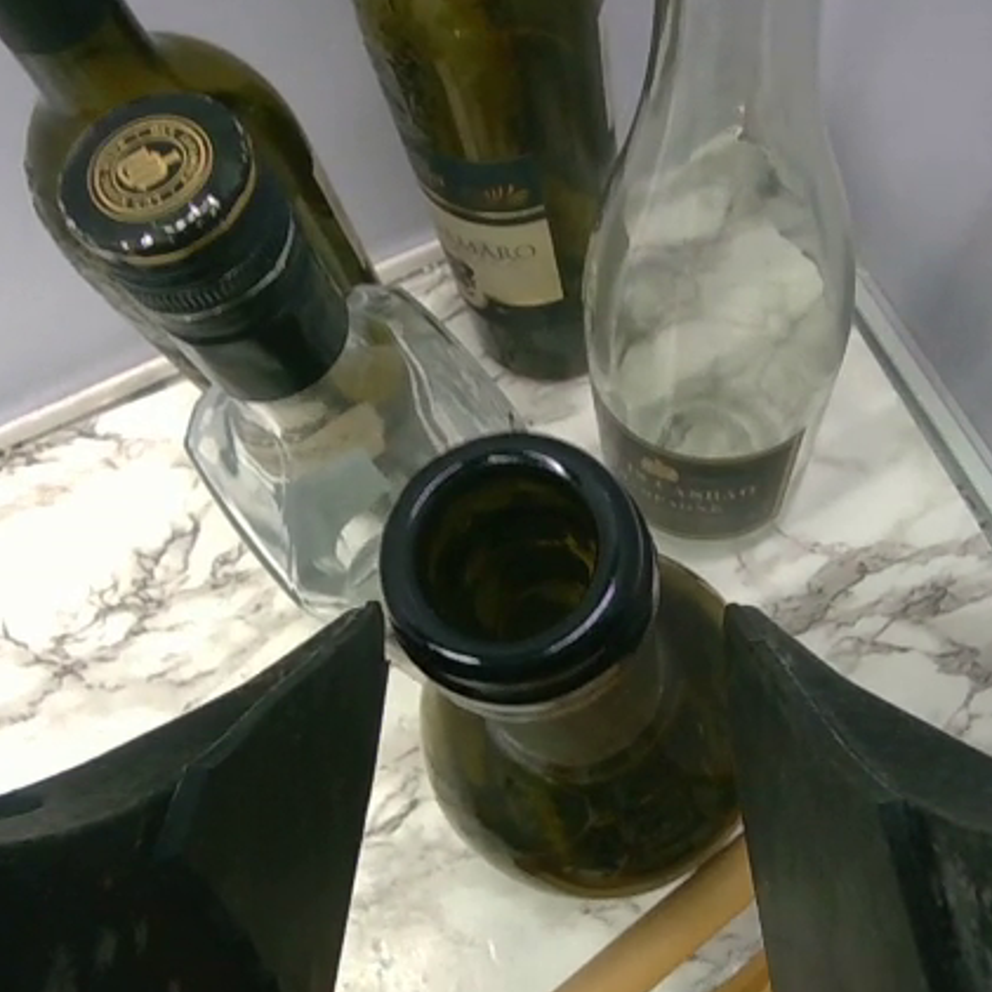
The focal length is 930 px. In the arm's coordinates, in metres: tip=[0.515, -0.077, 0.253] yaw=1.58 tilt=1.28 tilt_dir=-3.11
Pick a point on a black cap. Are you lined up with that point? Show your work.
Black cap: pixel (168, 199)
Spot straight below the gripper: (550, 631)
Offset right in the image ≈ -0.047 m
Offset up in the image ≈ 0.049 m
Image right, in the arm's axes = (cos(yaw), sin(yaw)) = (cos(1.58), sin(1.58)) = (-0.009, 1.000)
Image up, in the arm's axes = (-sin(yaw), cos(yaw)) = (-1.000, -0.009)
Move = offset right × image right + offset up × image up = -0.047 × (-0.009, 1.000) + 0.049 × (-1.000, -0.009) = (-0.049, -0.047) m
Target = tip + move = (0.515, -0.077) + (-0.049, -0.047) = (0.466, -0.124) m
Length of the move = √((-0.049)² + (-0.047)²) = 0.068 m
Lined up (within 0.02 m)? 0.068 ≥ 0.02, so no
